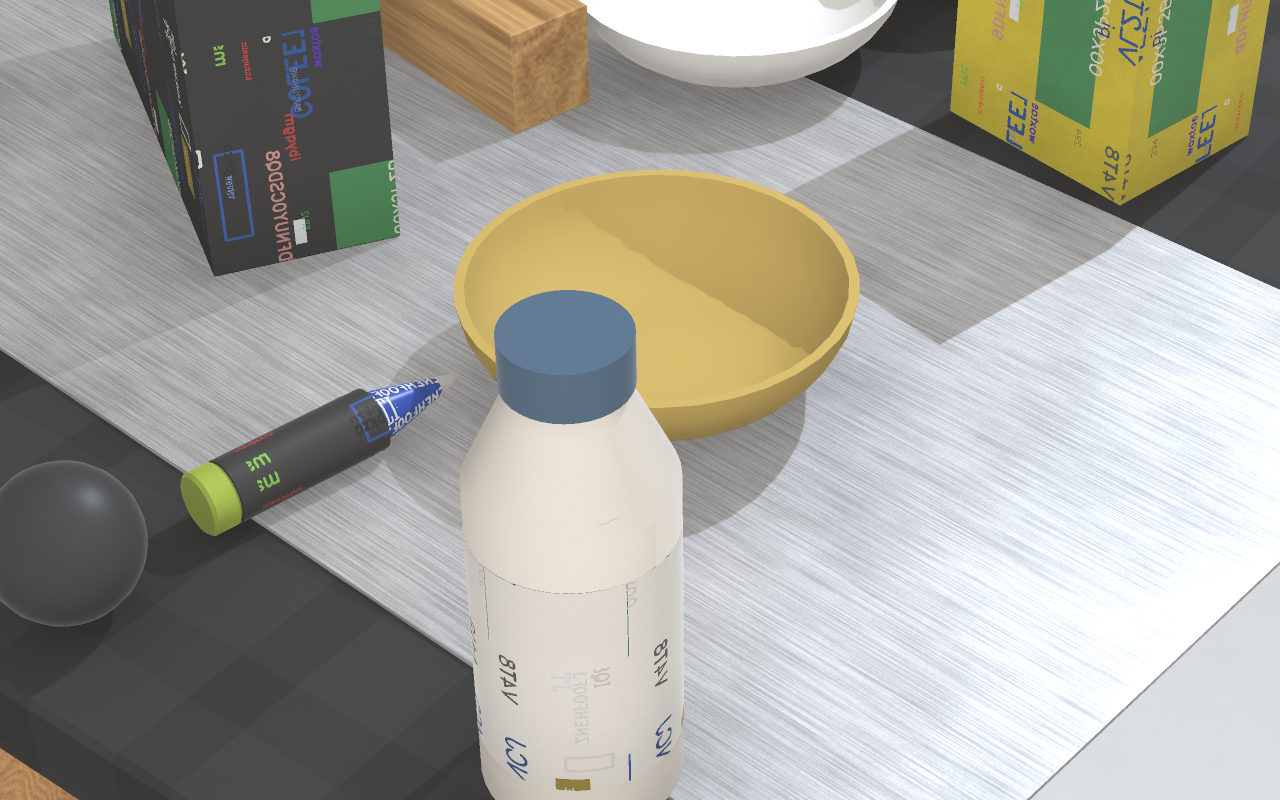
closer: the spot at (786, 701) or the spot at (565, 520) ... The spot at (565, 520)
further back: the bottle @ (574, 563) or the marker @ (303, 452) ... The marker
camera-to-bowl @ (683, 283) distance ... 29.6 inches
